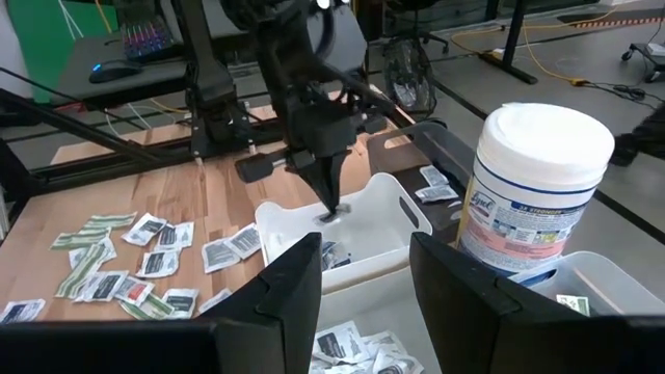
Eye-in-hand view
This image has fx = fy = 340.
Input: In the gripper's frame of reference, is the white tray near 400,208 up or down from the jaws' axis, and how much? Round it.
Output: down 13 cm
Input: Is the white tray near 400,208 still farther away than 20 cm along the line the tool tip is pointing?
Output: yes
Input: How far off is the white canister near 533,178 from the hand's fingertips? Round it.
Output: 23 cm
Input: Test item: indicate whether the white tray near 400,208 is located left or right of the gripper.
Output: right
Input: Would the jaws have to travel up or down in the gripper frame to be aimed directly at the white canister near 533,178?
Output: down
